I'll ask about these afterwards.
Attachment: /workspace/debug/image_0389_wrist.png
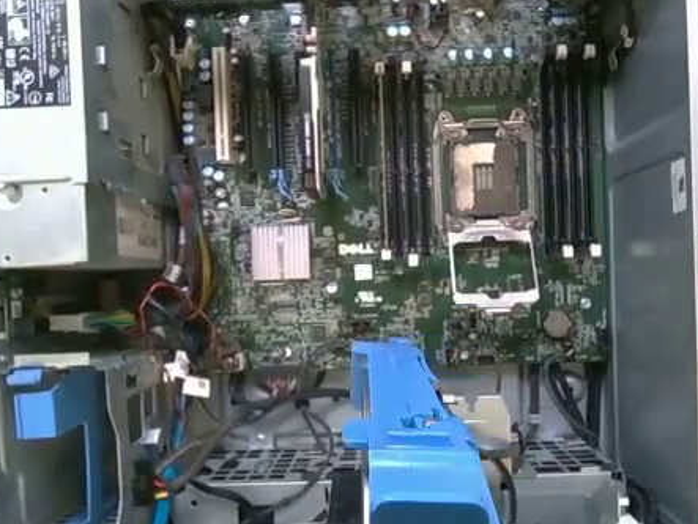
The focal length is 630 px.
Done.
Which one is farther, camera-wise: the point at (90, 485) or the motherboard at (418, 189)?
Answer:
the motherboard at (418, 189)
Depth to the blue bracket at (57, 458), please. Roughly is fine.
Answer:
0.41 metres
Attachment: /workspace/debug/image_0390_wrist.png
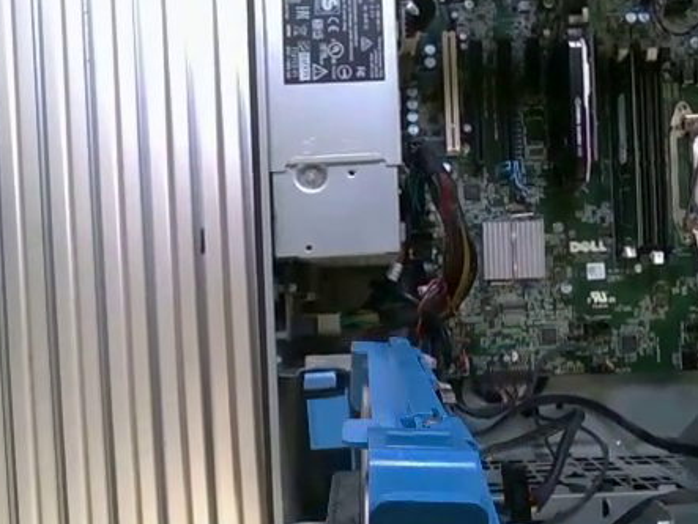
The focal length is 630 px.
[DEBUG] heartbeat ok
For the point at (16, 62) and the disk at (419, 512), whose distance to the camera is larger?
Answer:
the point at (16, 62)
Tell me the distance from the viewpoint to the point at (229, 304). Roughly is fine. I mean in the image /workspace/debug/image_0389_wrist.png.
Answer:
0.49 metres
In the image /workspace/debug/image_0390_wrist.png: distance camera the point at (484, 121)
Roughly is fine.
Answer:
0.46 metres
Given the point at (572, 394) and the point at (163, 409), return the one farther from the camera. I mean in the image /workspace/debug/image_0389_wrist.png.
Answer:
the point at (572, 394)
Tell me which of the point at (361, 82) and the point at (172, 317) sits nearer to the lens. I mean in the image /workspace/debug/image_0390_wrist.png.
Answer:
the point at (361, 82)
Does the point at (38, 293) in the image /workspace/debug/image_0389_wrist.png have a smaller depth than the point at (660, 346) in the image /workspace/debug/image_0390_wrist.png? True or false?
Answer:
true
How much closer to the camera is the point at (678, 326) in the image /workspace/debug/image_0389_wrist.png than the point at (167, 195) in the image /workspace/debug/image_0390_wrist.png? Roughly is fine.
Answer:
0.14 metres
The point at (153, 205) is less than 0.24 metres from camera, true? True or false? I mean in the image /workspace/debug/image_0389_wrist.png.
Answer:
false
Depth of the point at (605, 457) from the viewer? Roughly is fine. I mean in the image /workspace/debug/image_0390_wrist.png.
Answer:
0.43 metres
